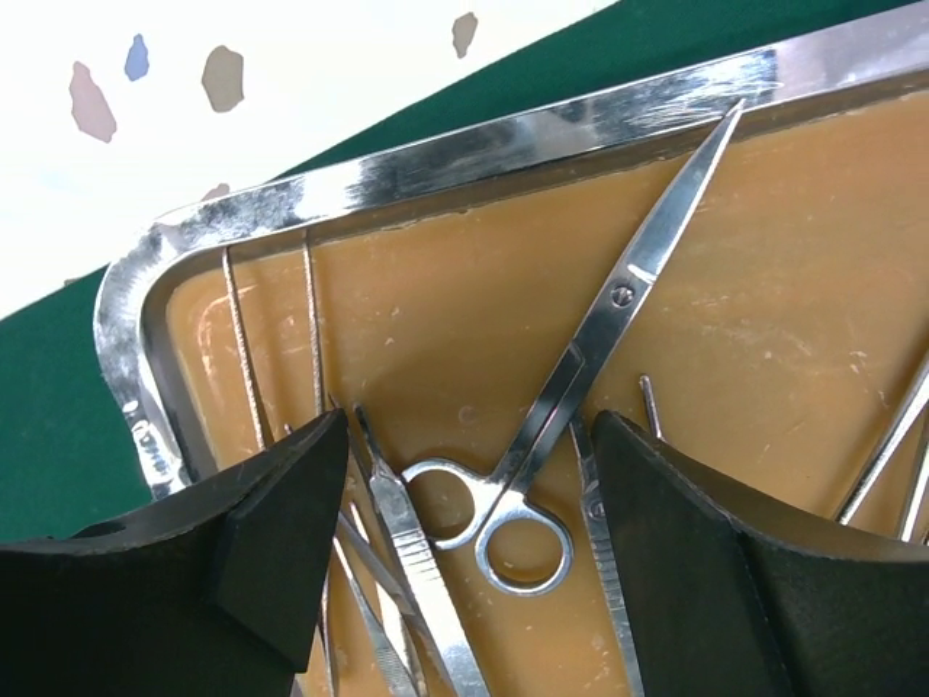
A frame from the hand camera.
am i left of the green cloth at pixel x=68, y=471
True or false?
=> false
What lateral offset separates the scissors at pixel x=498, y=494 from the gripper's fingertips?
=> right by 0.8 centimetres
